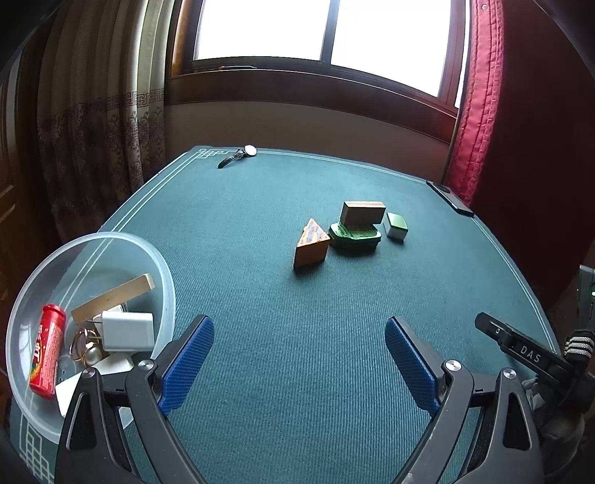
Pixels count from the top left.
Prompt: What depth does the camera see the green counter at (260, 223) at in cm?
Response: 29.7 cm

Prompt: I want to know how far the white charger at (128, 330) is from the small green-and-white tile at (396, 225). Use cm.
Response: 33.3 cm

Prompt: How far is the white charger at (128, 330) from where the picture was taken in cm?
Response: 12.6 cm

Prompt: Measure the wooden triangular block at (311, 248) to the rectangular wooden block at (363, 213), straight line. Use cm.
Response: 9.2 cm

